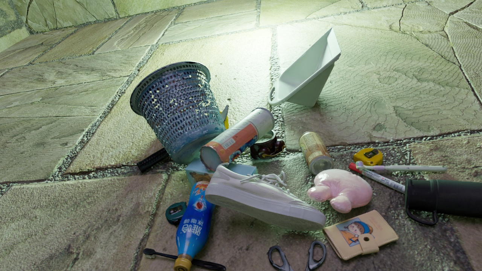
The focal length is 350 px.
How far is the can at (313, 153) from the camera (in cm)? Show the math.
Edges: (306, 131), (322, 170)
Physical size parallel to the image plane ≈ 10.4 cm
Apparent size = √((322 − 306)² + (170 − 131)²) = 42 px
Depth = focal length × physical size ÷ apparent size = 350 × 10.4 ÷ 42 = 86.7 cm
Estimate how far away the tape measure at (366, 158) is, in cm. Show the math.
Edges: (353, 156), (382, 157)
Physical size parallel to the image plane ≈ 7.0 cm
Apparent size = √((382 − 353)² + (157 − 156)²) = 29 px
Depth = focal length × physical size ÷ apparent size = 350 × 7.0 ÷ 29 = 84.5 cm
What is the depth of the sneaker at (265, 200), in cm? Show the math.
Edges: (211, 176), (325, 217)
Physical size parallel to the image plane ≈ 24.4 cm
Apparent size = √((325 − 211)² + (217 − 176)²) = 121 px
Depth = focal length × physical size ÷ apparent size = 350 × 24.4 ÷ 121 = 70.6 cm
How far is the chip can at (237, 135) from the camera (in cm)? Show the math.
Edges: (202, 163), (272, 114)
Physical size parallel to the image plane ≈ 20.3 cm
Apparent size = √((272 − 202)² + (163 − 114)²) = 85 px
Depth = focal length × physical size ÷ apparent size = 350 × 20.3 ÷ 85 = 83.6 cm
